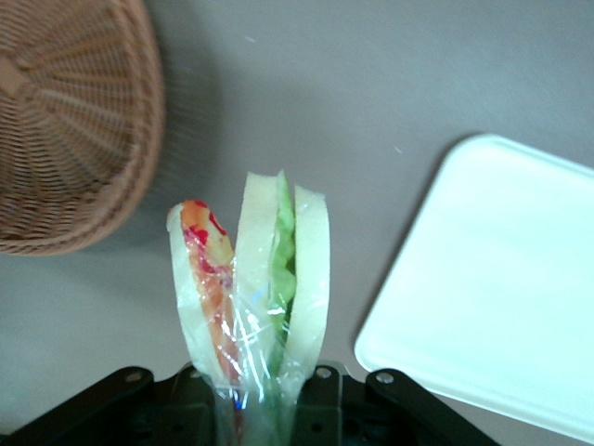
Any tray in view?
Yes
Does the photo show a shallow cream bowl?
No
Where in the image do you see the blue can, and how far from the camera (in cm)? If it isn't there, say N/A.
N/A
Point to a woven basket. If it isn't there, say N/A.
<74, 120>
